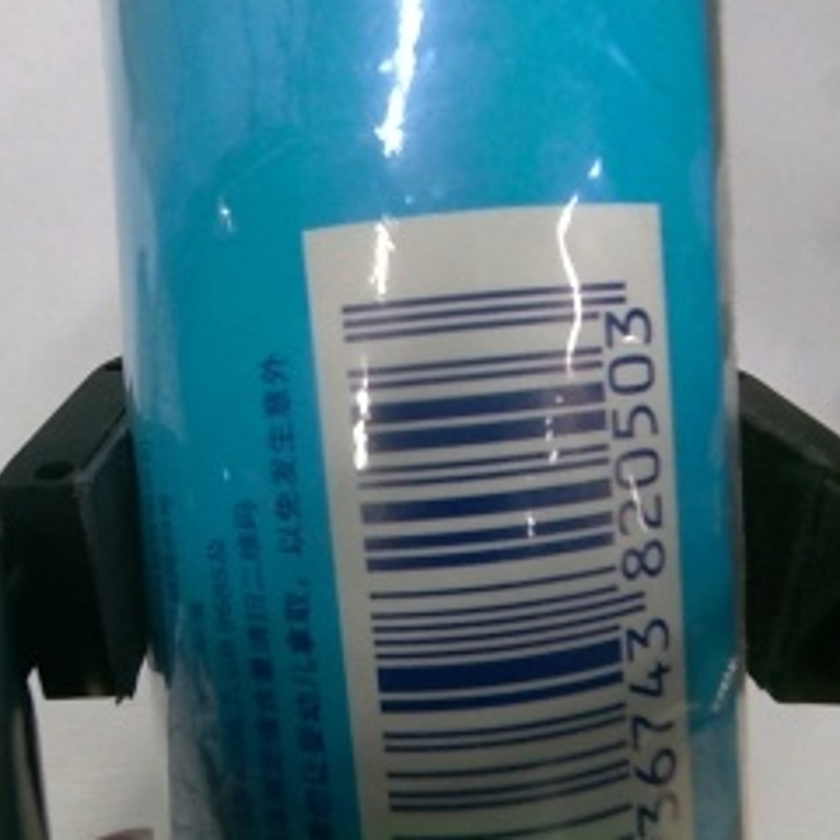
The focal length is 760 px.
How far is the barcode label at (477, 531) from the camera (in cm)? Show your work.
Actual size ~ 2.9 cm
Endpoints: (334, 541), (677, 518)
Size in the image = sqrt((677 - 334)**2 + (541 - 518)**2) = 344 px
Depth = focal length * actual size / size in the image = 760 * 2.9 / 344 = 6.4 cm
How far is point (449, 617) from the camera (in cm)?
6.1
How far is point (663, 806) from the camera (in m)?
0.07
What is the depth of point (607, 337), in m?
0.06
